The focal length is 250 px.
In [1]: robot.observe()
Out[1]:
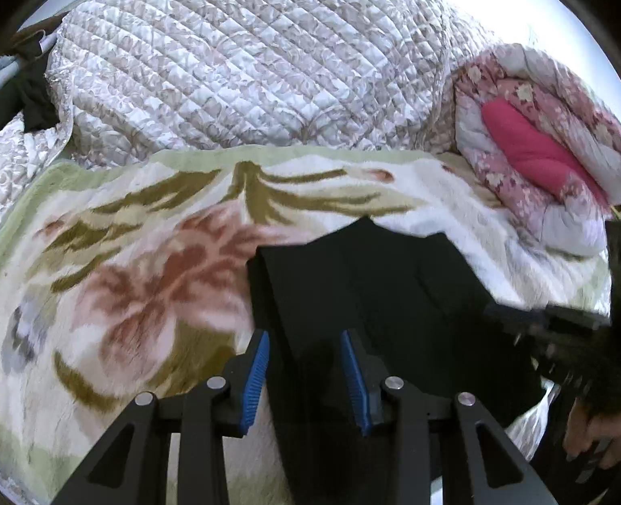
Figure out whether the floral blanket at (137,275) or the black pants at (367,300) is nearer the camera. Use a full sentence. Of the black pants at (367,300) and the floral blanket at (137,275), the shallower in depth is the black pants.
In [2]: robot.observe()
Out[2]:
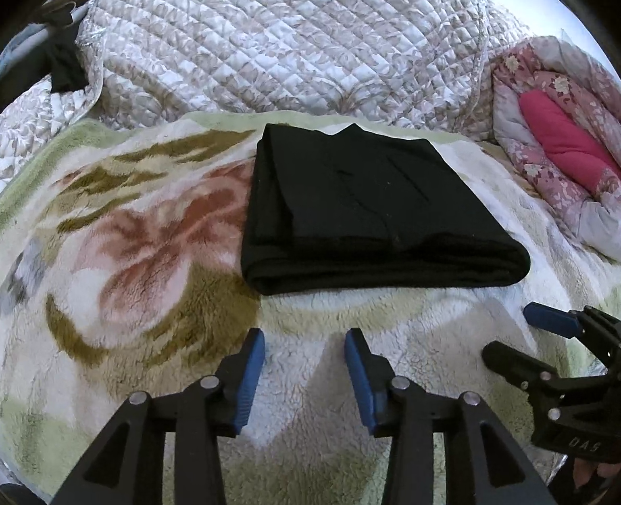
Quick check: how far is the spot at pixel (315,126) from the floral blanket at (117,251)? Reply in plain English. Straight-line distance, the spot at pixel (315,126) to the floral blanket at (117,251): 11.8 inches.
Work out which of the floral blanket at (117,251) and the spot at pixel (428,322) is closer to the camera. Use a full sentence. Between the floral blanket at (117,251) and the spot at pixel (428,322), the one closer to the camera is the spot at pixel (428,322).
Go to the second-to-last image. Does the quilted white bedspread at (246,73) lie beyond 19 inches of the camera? no
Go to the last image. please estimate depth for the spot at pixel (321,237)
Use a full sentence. The estimated depth of the spot at pixel (321,237) from the camera is 4.8 inches.
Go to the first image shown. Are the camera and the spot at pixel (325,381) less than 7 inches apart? yes
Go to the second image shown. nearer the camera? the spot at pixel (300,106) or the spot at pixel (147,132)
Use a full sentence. Between the spot at pixel (300,106) and the spot at pixel (147,132), the one closer to the camera is the spot at pixel (147,132).
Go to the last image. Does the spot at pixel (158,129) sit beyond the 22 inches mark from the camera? no
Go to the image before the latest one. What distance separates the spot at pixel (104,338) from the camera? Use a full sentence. From where the picture was taken, the spot at pixel (104,338) is about 5.7 inches away.
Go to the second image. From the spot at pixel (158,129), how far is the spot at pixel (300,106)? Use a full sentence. Between the spot at pixel (158,129) and the spot at pixel (300,106), the distance is 9.4 inches.
